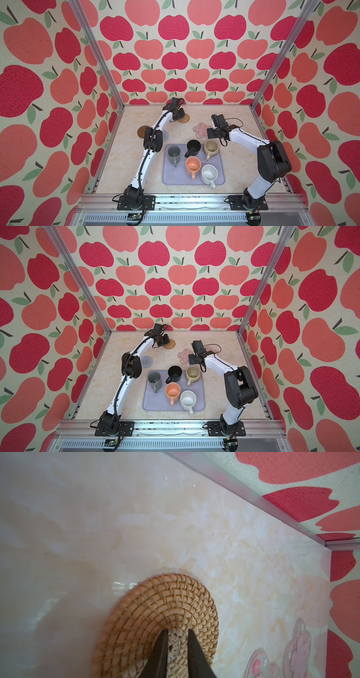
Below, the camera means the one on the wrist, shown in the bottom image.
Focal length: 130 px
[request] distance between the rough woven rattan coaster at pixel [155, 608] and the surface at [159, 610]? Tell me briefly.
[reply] About 0.003 metres, straight-line.
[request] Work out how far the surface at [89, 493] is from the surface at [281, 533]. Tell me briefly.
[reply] Around 0.269 metres, point to point.
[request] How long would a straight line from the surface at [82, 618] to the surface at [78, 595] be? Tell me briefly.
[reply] Close to 0.013 metres.
